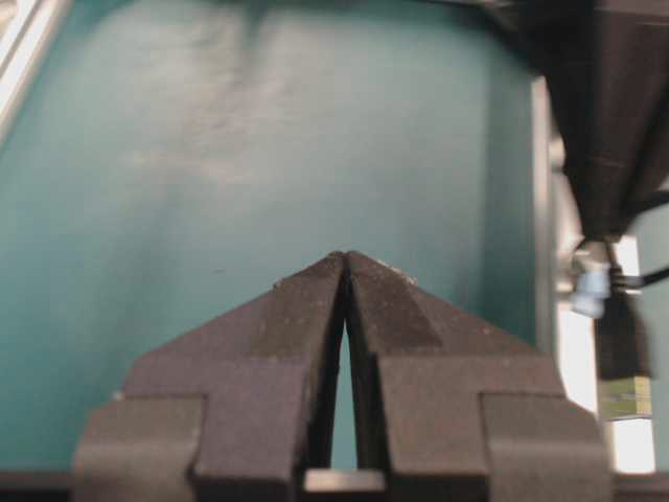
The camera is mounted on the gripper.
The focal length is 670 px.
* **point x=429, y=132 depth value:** 31.0 centimetres
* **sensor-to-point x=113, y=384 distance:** 24.3 centimetres
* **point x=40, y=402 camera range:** 23.8 centimetres
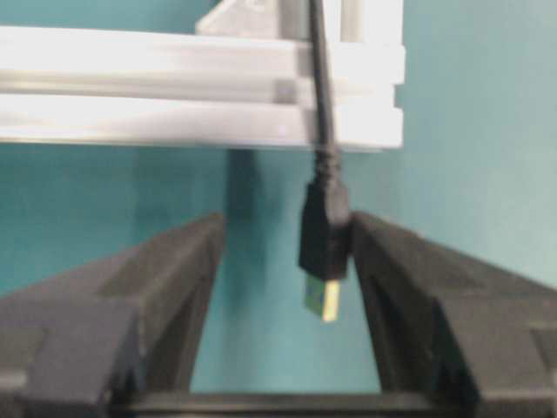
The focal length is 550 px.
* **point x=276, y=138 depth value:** 16.1 centimetres
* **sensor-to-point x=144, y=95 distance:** 16.0 centimetres
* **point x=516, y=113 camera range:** 19.4 centimetres
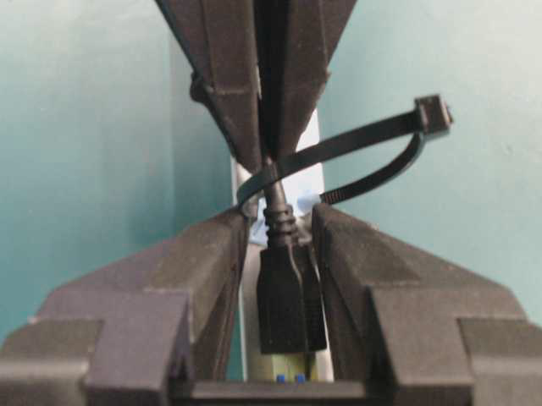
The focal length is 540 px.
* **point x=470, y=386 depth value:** 6.3 centimetres
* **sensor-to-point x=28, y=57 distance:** 20.7 centimetres
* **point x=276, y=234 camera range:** 15.8 centimetres
